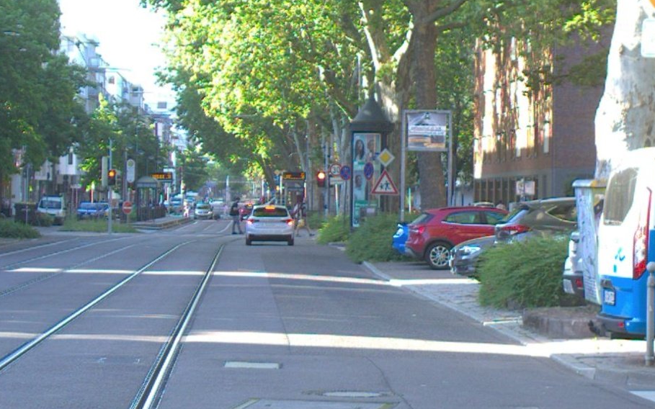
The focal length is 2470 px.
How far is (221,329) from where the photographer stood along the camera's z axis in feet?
94.2

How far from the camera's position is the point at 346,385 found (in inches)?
812

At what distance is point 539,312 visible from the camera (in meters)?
34.2

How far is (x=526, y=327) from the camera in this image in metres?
31.1

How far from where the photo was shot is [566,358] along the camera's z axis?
83.8 ft

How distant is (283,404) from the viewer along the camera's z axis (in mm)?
18463

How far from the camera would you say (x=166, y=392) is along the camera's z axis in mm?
19943
